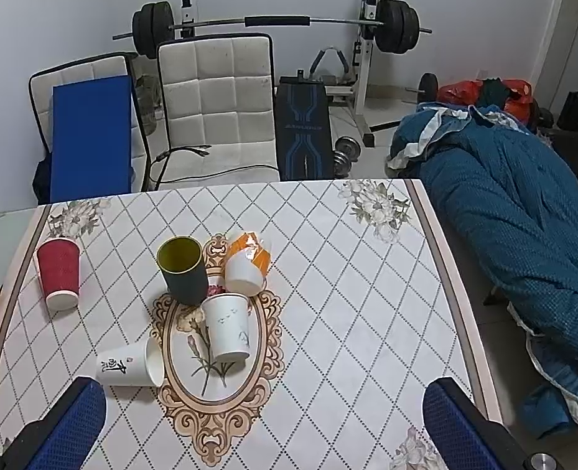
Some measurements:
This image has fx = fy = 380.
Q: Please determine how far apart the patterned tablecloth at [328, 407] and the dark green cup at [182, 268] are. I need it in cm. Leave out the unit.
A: 30.9
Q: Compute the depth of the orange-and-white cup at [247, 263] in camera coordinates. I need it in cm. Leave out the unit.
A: 59.9
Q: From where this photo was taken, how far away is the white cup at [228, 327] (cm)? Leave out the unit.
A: 52.9
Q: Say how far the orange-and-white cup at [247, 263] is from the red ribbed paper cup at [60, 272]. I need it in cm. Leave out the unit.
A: 33.1
